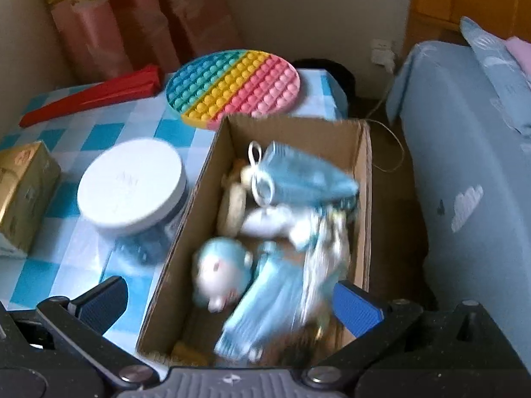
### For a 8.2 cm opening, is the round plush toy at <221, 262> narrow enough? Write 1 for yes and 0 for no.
1

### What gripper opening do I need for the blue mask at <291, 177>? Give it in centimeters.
approx. 4.2 cm

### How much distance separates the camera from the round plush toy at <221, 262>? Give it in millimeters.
approx. 229 mm

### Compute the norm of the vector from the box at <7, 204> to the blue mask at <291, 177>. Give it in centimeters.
approx. 29.0 cm

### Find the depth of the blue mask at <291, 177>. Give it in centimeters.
approx. 24.9 cm

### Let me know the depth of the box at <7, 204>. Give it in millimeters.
approx. 282 mm

